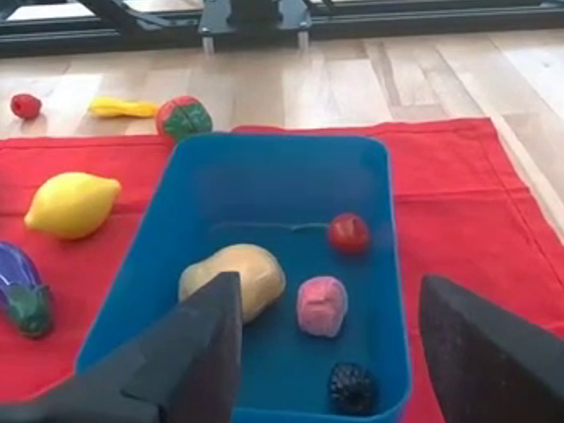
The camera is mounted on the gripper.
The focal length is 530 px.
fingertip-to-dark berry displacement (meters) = 0.023 right / 0.100 down / 0.105 forward
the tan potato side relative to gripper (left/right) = left
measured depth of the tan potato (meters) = 0.278
